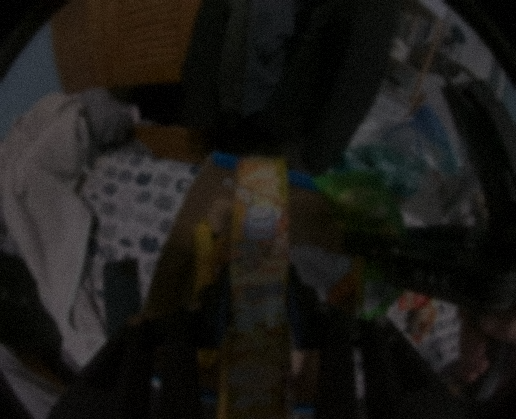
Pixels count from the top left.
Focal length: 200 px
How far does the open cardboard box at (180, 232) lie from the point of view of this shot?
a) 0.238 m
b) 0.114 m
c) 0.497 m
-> a
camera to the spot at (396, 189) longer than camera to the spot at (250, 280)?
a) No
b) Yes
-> b
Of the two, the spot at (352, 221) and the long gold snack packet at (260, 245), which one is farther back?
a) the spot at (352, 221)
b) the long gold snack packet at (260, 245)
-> a
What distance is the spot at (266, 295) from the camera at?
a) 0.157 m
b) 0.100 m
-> b
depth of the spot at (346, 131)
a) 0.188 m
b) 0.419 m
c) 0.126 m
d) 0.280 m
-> b
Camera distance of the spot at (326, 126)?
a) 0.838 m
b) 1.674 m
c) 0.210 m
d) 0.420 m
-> d
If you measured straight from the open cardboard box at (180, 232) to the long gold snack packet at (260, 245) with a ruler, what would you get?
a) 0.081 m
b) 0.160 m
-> b
